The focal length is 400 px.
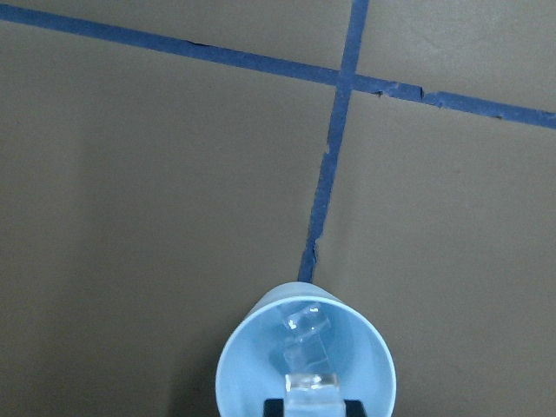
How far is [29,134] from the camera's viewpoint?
0.25 m

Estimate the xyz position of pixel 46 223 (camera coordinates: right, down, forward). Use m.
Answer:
(-0.146, 0.010, 0.252)

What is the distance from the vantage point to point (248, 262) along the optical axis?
0.825 ft

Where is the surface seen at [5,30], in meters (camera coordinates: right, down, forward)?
(-0.171, -0.111, 0.250)

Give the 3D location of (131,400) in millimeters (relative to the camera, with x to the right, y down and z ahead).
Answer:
(-93, 122, 253)

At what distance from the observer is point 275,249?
25.1 cm

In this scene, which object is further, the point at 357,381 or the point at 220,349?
the point at 220,349

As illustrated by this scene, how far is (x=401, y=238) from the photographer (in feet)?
0.82

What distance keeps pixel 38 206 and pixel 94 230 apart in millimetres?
38

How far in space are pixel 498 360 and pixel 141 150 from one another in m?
0.26

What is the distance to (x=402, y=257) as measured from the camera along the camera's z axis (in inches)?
9.89

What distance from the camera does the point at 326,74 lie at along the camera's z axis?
24.9 cm

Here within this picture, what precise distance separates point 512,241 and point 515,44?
0.401ft

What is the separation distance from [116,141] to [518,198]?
253mm

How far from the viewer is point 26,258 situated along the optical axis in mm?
252

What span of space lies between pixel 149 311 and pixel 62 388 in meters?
0.07

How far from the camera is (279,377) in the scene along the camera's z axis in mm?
235

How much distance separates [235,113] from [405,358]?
0.19 meters

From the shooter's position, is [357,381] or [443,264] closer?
[357,381]

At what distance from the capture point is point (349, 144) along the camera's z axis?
0.821ft

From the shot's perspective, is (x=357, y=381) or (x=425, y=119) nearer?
(x=357, y=381)
